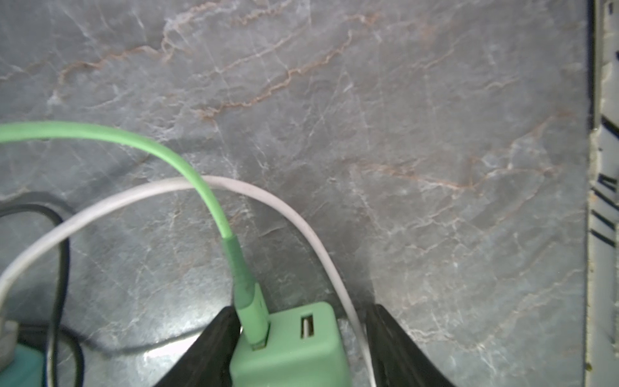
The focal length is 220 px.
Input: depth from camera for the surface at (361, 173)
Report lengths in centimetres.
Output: Roughly 8.8 centimetres from the viewpoint.
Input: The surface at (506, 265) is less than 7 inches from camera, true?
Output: yes
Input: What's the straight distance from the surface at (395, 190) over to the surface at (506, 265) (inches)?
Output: About 2.4 inches.
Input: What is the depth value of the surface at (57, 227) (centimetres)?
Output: Roughly 8.6 centimetres from the viewpoint.
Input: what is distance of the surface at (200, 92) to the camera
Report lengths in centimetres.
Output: Roughly 8.3 centimetres.
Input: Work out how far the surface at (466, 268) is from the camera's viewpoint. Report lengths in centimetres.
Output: 9.5 centimetres.
